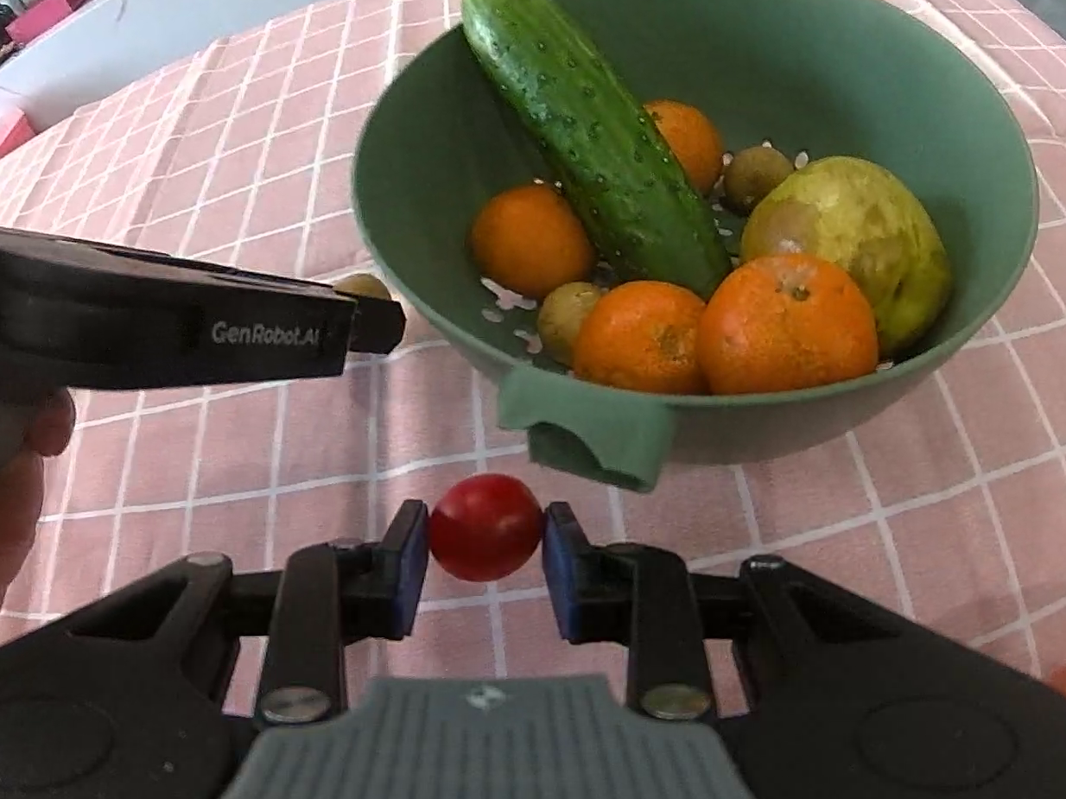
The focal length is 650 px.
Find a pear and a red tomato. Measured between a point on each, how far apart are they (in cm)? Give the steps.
Pear: at (857, 240), depth ≈ 14.5 cm
Red tomato: at (487, 527), depth ≈ 12.7 cm
Gap across the image ≈ 11.5 cm
Depth gap = 14.5 - 12.7 = 1.8 cm
Straight-line distance = sqrt(gap across the image^2 + depth gap^2) = sqrt(11.5^2 + 1.8^2) = 11.6 cm
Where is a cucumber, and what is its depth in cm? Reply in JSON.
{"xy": [589, 136], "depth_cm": 18.6}
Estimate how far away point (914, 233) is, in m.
0.14
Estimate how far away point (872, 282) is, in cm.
14.3
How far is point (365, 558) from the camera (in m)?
0.10
